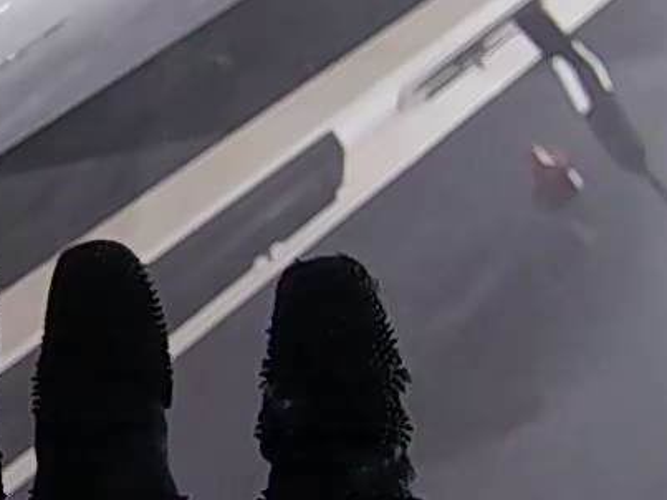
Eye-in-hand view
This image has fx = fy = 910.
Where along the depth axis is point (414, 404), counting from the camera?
around 683 millimetres
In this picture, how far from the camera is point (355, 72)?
around 729 millimetres
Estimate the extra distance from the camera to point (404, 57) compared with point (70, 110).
around 196 millimetres
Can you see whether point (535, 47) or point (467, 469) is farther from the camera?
point (535, 47)
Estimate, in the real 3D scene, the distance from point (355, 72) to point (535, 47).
around 204 millimetres
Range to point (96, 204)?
around 570 millimetres
